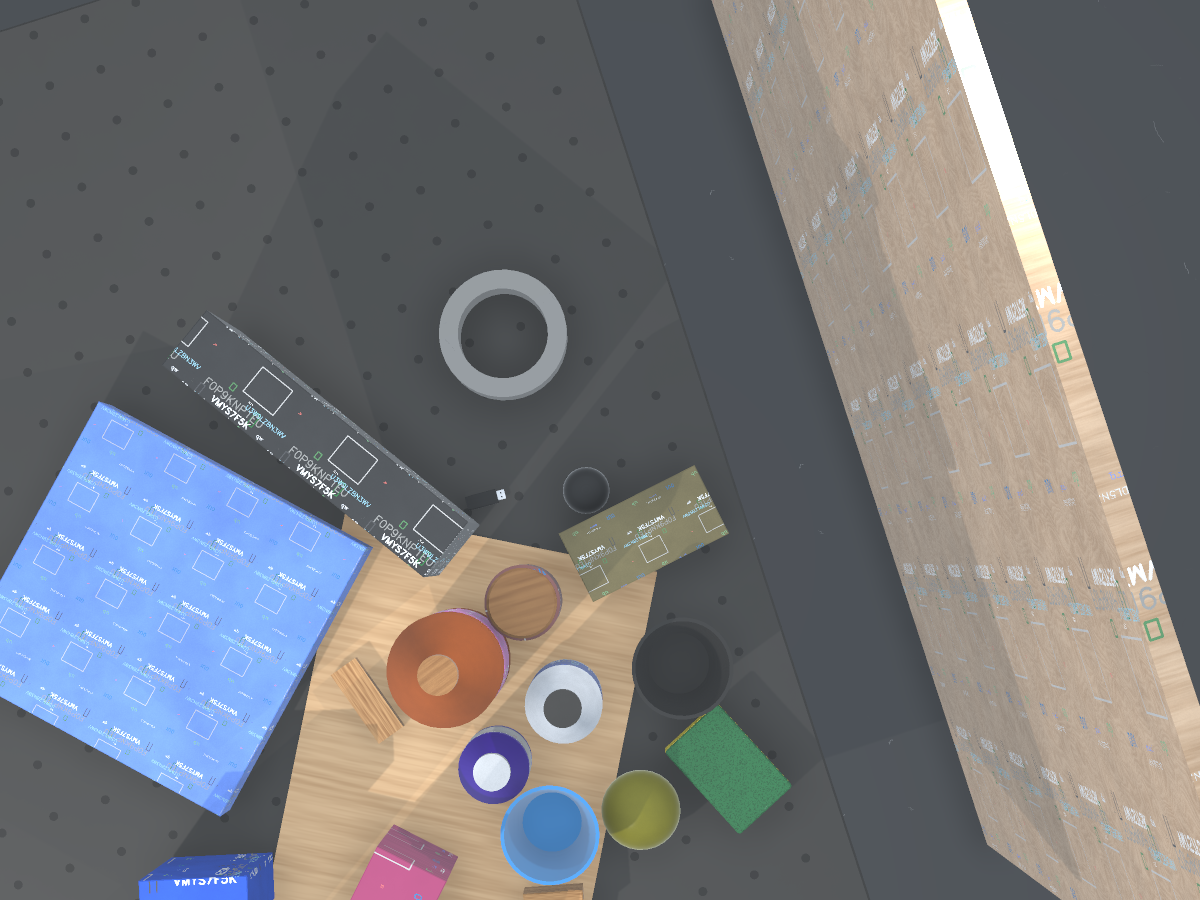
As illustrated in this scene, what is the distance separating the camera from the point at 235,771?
2.214 m

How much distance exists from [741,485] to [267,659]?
1.048 metres

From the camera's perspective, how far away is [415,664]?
2001mm

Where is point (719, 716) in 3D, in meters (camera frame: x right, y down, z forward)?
(0.101, 0.225, 2.243)

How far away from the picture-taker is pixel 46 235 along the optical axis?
7.528 feet

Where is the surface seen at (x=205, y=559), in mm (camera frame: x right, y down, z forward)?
(-329, 91, 2221)

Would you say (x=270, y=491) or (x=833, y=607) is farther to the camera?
(x=833, y=607)

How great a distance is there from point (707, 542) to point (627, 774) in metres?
0.208

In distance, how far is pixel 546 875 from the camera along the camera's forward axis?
7.152 ft

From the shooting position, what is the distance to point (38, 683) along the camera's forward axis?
7.273 ft

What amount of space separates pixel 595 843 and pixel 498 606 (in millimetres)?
211

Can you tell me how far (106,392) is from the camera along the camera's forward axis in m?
2.289

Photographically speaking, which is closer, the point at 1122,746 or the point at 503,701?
the point at 1122,746

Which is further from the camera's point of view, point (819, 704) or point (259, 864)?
point (819, 704)

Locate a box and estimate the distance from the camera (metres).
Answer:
(643, 533), 2.211 metres

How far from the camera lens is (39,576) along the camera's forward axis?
2.220 meters

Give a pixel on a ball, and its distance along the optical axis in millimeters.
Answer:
(640, 809), 2207 millimeters

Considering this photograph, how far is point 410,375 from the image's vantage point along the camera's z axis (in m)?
2.290

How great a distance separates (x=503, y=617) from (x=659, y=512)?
0.171m
